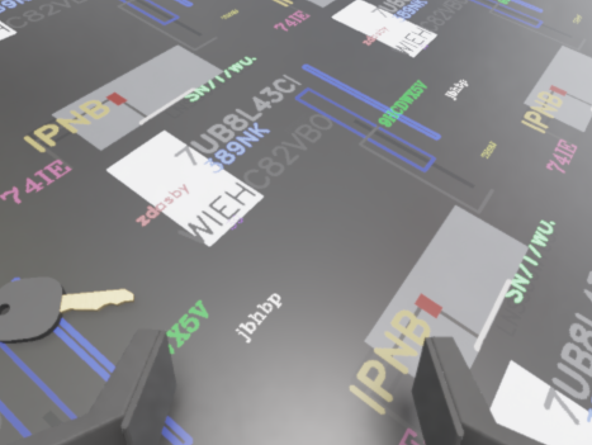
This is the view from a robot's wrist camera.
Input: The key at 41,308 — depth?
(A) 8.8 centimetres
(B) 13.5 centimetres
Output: (B) 13.5 centimetres
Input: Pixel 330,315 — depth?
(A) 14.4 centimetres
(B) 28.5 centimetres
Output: (A) 14.4 centimetres
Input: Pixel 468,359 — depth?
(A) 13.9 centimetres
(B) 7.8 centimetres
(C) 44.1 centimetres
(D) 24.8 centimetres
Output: (A) 13.9 centimetres
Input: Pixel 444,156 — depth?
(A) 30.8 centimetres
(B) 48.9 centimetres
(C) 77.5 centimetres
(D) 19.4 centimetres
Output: (D) 19.4 centimetres
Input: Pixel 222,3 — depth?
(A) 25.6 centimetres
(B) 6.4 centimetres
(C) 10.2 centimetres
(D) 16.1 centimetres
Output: (A) 25.6 centimetres
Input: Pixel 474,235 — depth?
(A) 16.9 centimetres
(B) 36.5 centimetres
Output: (A) 16.9 centimetres
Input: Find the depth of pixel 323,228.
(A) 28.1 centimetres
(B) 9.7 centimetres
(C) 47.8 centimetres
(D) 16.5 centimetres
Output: (D) 16.5 centimetres
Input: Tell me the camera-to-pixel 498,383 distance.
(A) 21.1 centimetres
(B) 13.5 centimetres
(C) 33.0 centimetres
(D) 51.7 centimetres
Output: (B) 13.5 centimetres
